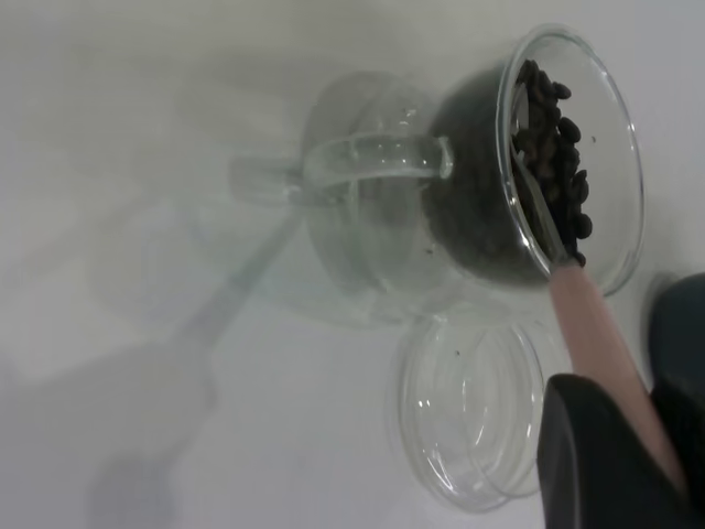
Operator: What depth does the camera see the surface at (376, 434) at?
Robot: about 26.5cm
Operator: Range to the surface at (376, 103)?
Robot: about 28.3cm
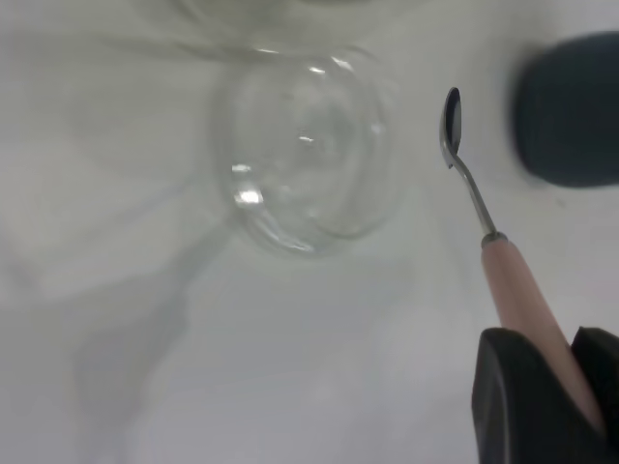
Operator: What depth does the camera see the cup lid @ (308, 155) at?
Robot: about 25.7cm
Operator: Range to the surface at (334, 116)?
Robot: about 26.8cm
